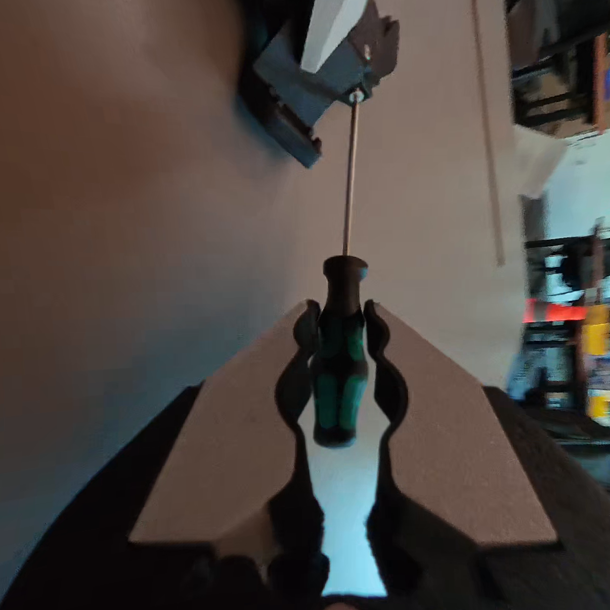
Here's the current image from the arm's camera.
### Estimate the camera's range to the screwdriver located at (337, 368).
0.131 m or so.

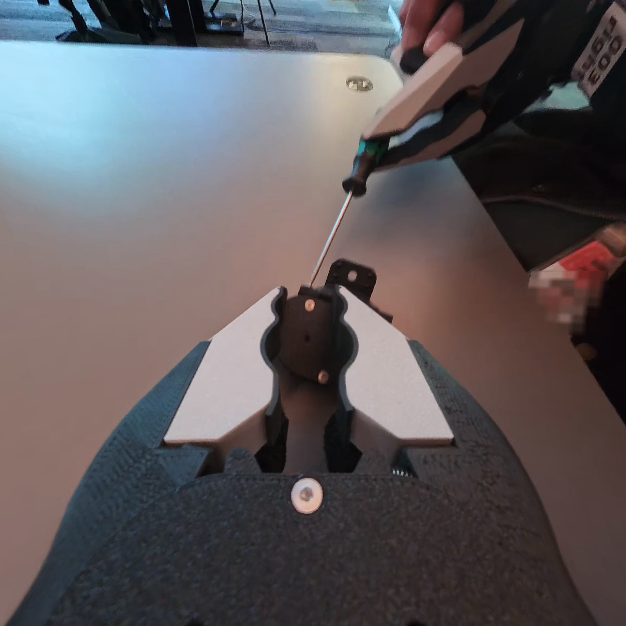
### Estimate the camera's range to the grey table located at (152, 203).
0.219 m or so.

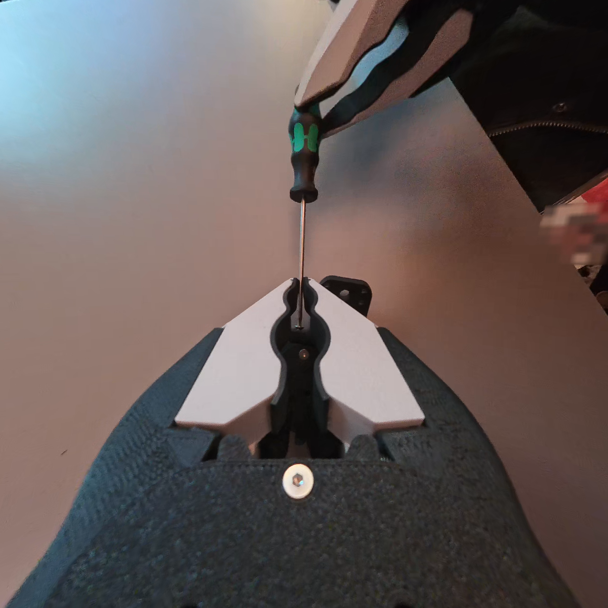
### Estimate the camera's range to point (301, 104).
0.140 m or so.

